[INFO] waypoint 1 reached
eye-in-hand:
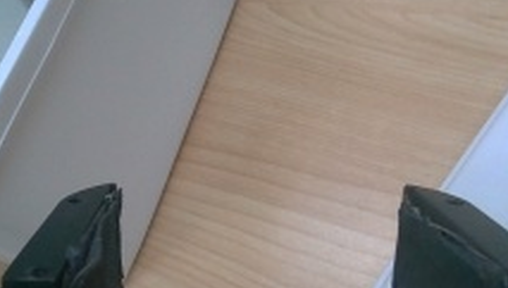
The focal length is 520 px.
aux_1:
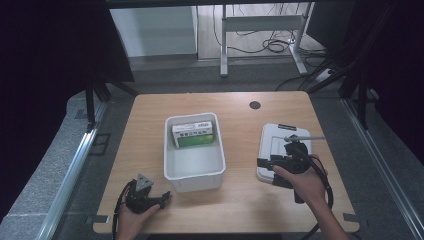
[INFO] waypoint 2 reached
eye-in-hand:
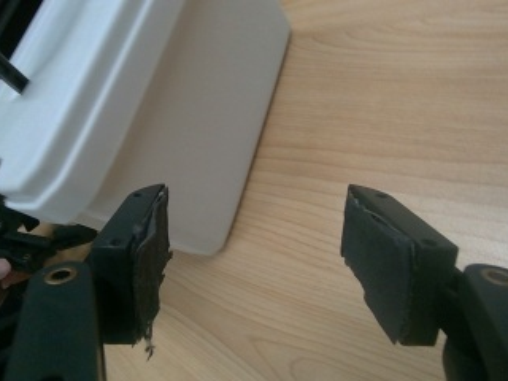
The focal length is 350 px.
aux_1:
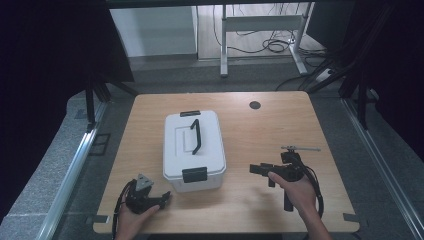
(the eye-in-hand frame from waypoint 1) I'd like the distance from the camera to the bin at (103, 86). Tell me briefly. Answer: Its depth is about 22.9 cm.
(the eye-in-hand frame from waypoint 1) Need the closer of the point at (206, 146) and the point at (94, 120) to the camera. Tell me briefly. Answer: Should be the point at (94, 120).
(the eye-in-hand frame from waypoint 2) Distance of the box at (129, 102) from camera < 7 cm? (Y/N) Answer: N
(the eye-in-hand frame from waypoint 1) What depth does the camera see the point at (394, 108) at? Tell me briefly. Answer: Maybe 26.4 cm.
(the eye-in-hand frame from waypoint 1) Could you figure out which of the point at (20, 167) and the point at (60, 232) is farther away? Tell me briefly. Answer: The point at (20, 167) is farther.
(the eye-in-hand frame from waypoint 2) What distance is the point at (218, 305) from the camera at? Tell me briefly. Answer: Estimated at 23.6 cm.
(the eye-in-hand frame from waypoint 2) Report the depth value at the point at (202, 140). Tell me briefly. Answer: Estimated at 21.9 cm.
